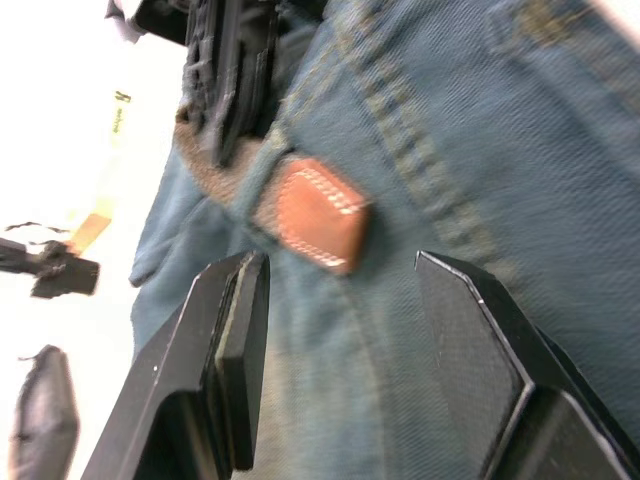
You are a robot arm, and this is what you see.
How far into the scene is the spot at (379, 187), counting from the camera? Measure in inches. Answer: Around 5.2 inches.
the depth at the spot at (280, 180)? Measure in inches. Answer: Around 6.1 inches.
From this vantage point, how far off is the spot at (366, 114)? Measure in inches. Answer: Around 5.4 inches.
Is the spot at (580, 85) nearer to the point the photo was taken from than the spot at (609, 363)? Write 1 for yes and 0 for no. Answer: 0
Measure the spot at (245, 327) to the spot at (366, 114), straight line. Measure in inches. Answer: Around 3.8 inches.
